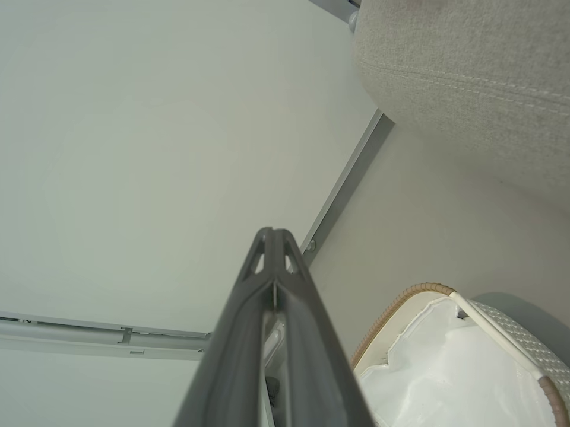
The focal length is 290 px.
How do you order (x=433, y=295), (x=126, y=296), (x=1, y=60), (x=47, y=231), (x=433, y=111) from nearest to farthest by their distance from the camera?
(x=433, y=111)
(x=433, y=295)
(x=1, y=60)
(x=47, y=231)
(x=126, y=296)

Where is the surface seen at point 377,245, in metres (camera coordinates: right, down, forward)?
(0.228, 0.080, 0.728)

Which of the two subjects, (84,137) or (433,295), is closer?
(433,295)

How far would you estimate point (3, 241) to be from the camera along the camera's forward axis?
644mm

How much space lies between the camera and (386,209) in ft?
2.399

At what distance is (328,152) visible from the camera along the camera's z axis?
2.471ft

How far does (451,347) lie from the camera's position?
45.1 centimetres

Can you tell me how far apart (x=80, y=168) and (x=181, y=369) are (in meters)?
0.624

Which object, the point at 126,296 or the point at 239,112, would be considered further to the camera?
the point at 126,296

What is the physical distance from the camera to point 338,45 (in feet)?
2.089

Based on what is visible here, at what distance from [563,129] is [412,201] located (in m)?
0.523

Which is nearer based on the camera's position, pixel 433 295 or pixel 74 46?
pixel 433 295

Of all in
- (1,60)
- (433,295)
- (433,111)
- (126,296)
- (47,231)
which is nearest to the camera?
(433,111)

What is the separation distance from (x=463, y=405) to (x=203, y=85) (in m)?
0.729

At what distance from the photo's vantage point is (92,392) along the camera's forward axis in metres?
0.659

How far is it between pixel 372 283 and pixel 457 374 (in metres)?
0.288

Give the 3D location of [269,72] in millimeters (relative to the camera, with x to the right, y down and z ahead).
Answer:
(-34, -296, 631)

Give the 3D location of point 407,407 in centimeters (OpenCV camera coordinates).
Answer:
(21.1, 33.4, 48.0)

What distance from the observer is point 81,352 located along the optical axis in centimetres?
73.1

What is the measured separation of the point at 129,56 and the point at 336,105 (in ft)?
1.460

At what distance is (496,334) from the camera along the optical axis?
0.979 feet

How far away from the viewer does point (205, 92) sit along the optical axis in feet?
2.037

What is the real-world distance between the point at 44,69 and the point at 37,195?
0.901 ft
